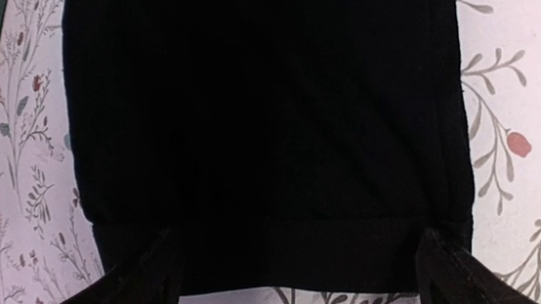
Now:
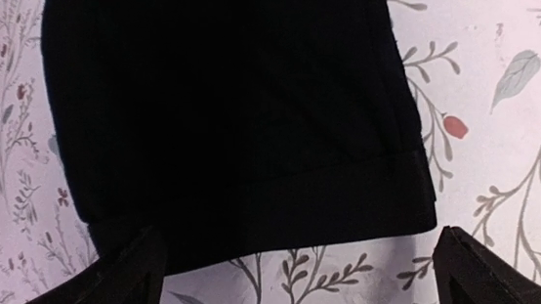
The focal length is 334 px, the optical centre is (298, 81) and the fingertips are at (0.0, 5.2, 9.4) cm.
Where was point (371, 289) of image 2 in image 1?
out of view
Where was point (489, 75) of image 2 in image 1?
out of view
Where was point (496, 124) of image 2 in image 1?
out of view
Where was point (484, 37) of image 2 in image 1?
out of view
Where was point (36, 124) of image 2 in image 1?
[52, 119]
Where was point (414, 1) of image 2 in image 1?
[479, 2]
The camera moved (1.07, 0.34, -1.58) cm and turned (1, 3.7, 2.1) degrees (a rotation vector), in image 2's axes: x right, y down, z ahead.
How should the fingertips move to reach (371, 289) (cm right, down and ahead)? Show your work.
Same point in image 1: out of view, so can't triangulate
Depth ≈ 11.5 cm
Right of the camera ≈ 2.9 cm
Down from the camera ≈ 8.5 cm
Offset = (right, down, depth) - fingertips = (2.9, 8.5, 11.5) - (0.0, 5.2, 9.4) = (2.9, 3.3, 2.1) cm
If I closed now, would that point be between the fingertips? no
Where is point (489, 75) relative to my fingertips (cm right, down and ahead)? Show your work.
Same point in image 1: out of view, so can't triangulate
Depth ≈ 11.6 cm
Right of the camera ≈ 7.5 cm
Down from the camera ≈ -0.2 cm
Offset = (right, down, depth) - fingertips = (7.5, -0.2, 11.6) - (0.0, 5.2, 9.4) = (7.5, -5.4, 2.2) cm
If I closed now, would that point be between the fingertips? no
